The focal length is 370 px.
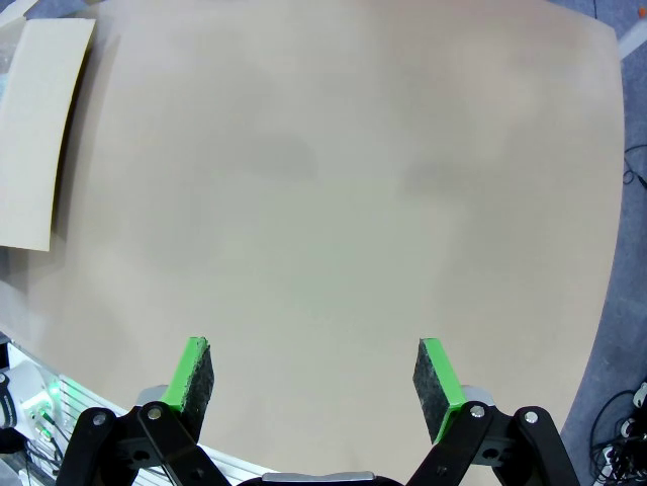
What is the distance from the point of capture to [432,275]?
34.2 cm

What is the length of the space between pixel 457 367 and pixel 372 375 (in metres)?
0.090

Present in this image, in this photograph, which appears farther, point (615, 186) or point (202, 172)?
point (202, 172)

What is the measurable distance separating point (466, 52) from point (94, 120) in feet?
1.738

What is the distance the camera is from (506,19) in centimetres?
29.1

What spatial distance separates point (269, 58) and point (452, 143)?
0.789 feet

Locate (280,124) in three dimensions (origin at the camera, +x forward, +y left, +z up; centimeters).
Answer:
(39.4, 4.2, 14.6)

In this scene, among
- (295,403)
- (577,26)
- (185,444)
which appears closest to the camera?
(185,444)

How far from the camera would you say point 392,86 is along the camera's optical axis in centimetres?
34.7

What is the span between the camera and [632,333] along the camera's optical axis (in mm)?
947

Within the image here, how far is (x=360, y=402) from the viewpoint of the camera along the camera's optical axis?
379 mm

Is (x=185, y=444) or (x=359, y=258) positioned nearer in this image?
(x=185, y=444)

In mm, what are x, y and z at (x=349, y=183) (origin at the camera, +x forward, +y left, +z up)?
(372, -32, 72)

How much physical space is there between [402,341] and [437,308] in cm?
4.9

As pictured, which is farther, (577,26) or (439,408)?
(577,26)

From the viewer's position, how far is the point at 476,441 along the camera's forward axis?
0.275 ft

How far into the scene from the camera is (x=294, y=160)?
39.5 centimetres

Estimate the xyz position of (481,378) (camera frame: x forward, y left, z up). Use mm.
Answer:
(325, -161, -121)

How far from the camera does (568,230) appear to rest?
286 mm

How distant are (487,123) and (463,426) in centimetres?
30.7

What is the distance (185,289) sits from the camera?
458 mm

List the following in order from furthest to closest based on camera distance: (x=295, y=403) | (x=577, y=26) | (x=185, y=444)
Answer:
(x=295, y=403) > (x=577, y=26) > (x=185, y=444)

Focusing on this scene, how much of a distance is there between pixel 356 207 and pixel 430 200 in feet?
0.247
